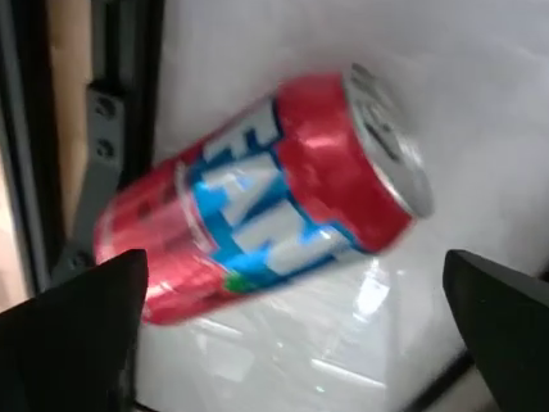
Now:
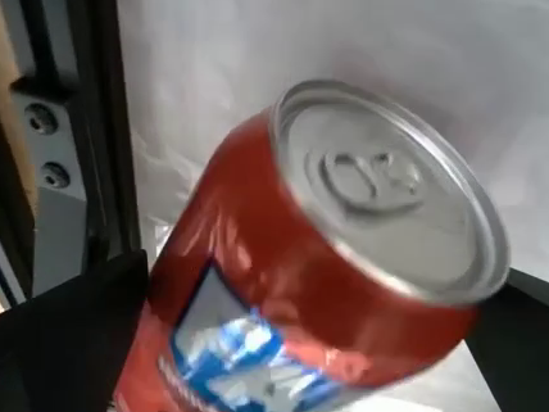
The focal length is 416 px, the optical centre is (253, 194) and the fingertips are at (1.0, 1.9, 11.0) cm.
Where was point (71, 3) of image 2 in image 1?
[137, 36]
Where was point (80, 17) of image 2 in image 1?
[141, 45]
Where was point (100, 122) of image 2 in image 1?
[140, 115]
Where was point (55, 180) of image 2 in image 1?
[103, 153]
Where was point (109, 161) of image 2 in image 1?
[140, 144]
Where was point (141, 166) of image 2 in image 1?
[159, 151]
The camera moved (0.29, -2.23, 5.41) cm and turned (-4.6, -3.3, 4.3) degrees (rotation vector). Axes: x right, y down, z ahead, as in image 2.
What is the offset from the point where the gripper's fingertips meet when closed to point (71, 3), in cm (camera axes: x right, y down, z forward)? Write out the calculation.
Same point in image 1: (137, 36)
Lens distortion: small
With the camera's turn undone = (137, 36) rotated by (4.6, 3.3, -4.3) degrees = (146, 8)
Disparity in x = 146 - 71 = 75 px
Pixels from centre = 146 - 253 = -107 px
Depth = (focal length × move right - pixels from centre × move ahead) / disparity = (416 × 0.29 - (-107) × 5.41) / 75 = (120.64 - (-578.87)) / 75 = 699.51 / 75 = 9.3 cm
Right of the camera = (x - centre x) × depth / focal length = (71 - 253) × 9.3 / 416 = -4.1 cm
Down from the camera = (y - centre y) × depth / focal length = (3 - 194) × 9.3 / 416 = -4.3 cm
From the fingertips = (right, down, depth) - fingertips = (-4.1, -4.3, 9.3) - (1.0, 1.9, 11.0) = (-5.1, -6.2, -1.7) cm
If I closed now, would that point be between the fingertips? no
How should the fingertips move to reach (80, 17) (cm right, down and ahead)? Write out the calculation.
Same point in image 1: (141, 45)
Lens distortion: small
With the camera's turn undone = (141, 45) rotated by (4.6, 3.3, -4.3) degrees = (151, 17)
Disparity in x = 151 - 80 = 71 px
Pixels from centre = 151 - 253 = -102 px
Depth = (focal length × move right - pixels from centre × move ahead) / disparity = (416 × 0.29 - (-102) × 5.41) / 71 = (120.64 - (-551.82)) / 71 = 672.46 / 71 = 9.5 cm
Right of the camera = (x - centre x) × depth / focal length = (80 - 253) × 9.5 / 416 = -4.0 cm
Down from the camera = (y - centre y) × depth / focal length = (17 - 194) × 9.5 / 416 = -4.0 cm
From the fingertips = (right, down, depth) - fingertips = (-4.0, -4.0, 9.5) - (1.0, 1.9, 11.0) = (-5.0, -5.9, -1.5) cm
If I closed now, would that point be between the fingertips? no
